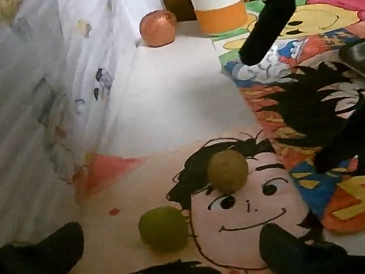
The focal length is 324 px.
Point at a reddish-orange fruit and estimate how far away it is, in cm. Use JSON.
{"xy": [157, 28], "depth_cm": 49.1}
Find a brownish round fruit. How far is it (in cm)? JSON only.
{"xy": [227, 172], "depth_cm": 19.5}
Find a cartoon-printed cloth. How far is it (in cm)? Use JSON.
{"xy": [124, 195], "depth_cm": 22.7}
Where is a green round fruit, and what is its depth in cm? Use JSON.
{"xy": [163, 230], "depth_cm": 17.3}
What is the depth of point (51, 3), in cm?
18.5
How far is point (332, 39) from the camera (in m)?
0.318
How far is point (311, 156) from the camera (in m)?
0.201
